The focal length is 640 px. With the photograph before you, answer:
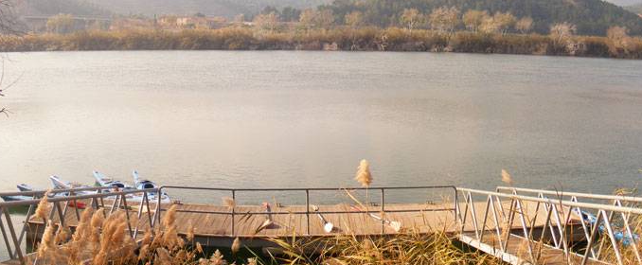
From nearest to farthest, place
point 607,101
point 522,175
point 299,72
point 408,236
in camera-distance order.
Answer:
point 408,236 < point 522,175 < point 607,101 < point 299,72

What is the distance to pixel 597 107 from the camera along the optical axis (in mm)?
39266

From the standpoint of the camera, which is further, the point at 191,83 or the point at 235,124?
the point at 191,83

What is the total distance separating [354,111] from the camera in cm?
3458

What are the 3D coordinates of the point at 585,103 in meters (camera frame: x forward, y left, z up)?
(40.83, -16.61, 1.81)

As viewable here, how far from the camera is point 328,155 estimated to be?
22.7 metres

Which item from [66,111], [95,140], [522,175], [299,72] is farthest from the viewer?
[299,72]

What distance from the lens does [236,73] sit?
5630 cm

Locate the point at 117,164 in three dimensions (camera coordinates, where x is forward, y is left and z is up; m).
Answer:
(21.04, 6.80, -1.06)

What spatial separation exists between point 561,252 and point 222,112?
90.4 ft

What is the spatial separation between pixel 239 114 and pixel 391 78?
2492 centimetres

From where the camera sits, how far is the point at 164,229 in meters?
4.15

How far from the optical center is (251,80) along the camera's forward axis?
5007 centimetres

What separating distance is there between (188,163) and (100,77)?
33756 millimetres

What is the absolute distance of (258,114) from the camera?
32.5 m

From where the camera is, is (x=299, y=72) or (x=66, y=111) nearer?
(x=66, y=111)

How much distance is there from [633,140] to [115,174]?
69.8 ft

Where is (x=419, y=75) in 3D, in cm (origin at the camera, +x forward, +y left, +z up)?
(5836, -896, 520)

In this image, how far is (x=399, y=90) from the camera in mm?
45823

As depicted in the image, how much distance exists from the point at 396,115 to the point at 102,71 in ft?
110

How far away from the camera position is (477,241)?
828 centimetres

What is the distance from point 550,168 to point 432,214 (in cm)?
994

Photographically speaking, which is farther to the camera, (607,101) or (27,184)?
(607,101)
